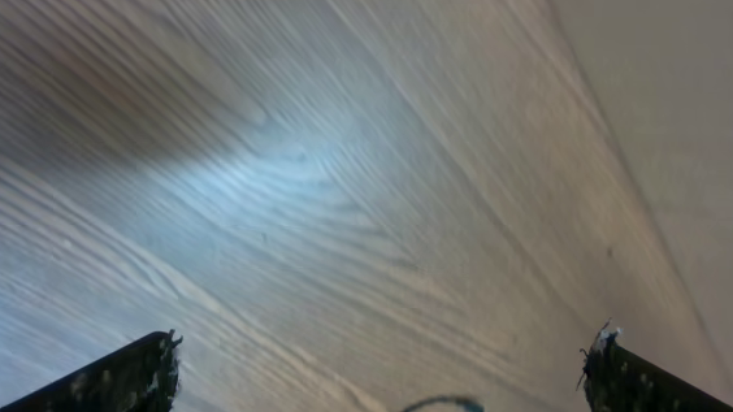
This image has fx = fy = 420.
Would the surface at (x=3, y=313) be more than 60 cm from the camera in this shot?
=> No.
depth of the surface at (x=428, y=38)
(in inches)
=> 13.3 in.
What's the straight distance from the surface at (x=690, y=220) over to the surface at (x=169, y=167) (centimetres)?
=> 54.1 cm.
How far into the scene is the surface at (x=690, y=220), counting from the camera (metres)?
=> 0.469 m.
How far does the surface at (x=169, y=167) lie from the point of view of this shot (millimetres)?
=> 285 mm.
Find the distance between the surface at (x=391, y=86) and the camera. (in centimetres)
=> 33.5 cm.
